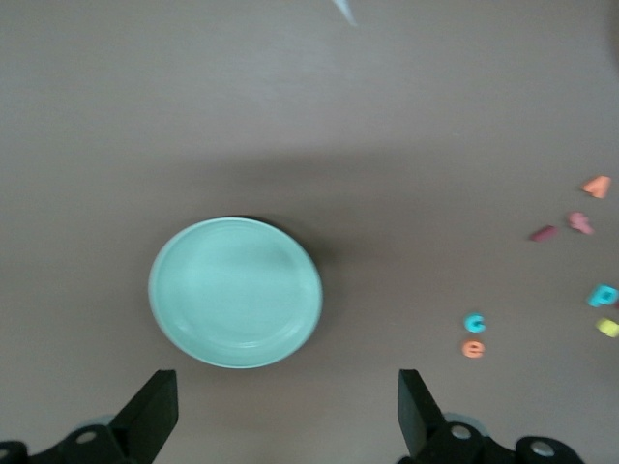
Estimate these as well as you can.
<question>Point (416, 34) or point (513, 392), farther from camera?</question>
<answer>point (513, 392)</answer>
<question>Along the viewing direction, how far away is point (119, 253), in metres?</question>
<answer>roughly 0.445 metres</answer>
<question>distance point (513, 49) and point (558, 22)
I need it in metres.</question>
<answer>roughly 0.049 metres</answer>
